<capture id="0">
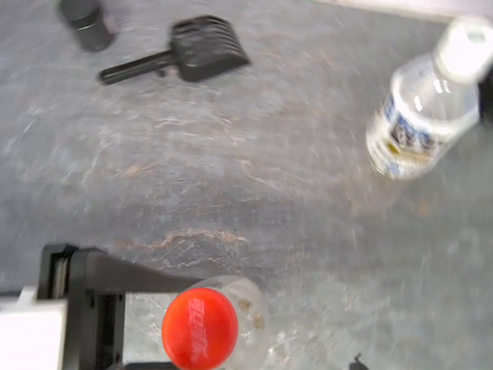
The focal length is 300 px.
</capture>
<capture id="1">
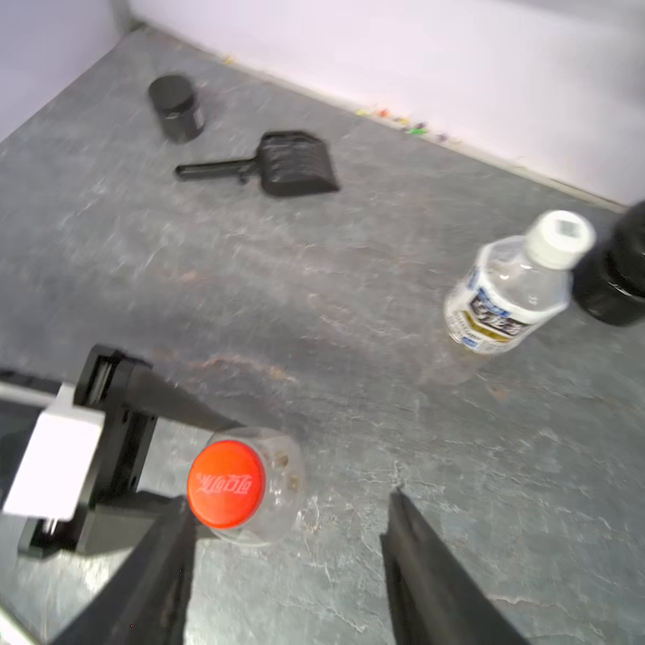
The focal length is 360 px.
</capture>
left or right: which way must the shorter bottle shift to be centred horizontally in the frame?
left
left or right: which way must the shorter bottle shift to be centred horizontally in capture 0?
left
